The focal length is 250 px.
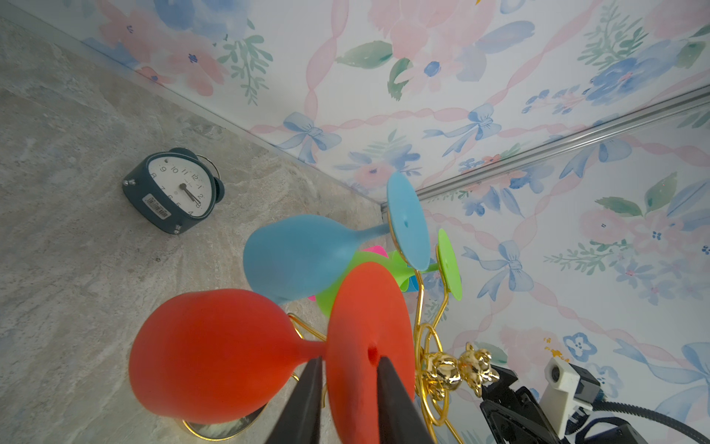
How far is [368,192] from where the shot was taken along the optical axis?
875mm

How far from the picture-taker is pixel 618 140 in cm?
65.5

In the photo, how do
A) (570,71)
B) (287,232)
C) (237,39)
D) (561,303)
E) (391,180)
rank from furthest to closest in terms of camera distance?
1. (561,303)
2. (570,71)
3. (237,39)
4. (287,232)
5. (391,180)

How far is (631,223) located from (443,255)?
2.279 ft

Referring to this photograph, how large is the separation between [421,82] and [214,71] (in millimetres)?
350

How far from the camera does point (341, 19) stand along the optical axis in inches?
13.36

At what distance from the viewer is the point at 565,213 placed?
69.2 cm

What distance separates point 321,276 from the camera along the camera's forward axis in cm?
24.4

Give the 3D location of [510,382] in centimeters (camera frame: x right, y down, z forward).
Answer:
(25.9, 23.1, 40.0)

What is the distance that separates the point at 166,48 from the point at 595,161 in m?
0.977

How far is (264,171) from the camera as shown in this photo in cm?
49.2

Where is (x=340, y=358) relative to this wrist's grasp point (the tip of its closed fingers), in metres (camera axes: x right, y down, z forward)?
(-0.002, -0.007, -0.004)

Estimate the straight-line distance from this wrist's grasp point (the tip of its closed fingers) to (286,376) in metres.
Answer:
0.060

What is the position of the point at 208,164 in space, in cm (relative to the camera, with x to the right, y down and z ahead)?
(-22.5, -9.6, 39.9)

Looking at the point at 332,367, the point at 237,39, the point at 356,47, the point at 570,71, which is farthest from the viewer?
the point at 570,71

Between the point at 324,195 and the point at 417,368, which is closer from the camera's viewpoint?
the point at 417,368

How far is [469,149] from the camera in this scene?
0.702 metres

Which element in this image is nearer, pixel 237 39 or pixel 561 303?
pixel 237 39

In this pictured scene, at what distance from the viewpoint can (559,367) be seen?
1.107ft

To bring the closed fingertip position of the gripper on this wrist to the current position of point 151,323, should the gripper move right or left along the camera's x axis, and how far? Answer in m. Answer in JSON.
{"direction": "left", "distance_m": 0.134}

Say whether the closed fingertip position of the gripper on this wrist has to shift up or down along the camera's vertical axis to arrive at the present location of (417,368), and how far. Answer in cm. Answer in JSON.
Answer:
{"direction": "down", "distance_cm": 5.1}

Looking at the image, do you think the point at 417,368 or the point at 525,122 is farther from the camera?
the point at 525,122

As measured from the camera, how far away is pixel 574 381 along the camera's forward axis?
0.324m

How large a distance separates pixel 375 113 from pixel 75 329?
53.1 cm

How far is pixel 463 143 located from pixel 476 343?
1.832 ft

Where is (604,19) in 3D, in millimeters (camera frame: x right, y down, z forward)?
(404, -310, 395)
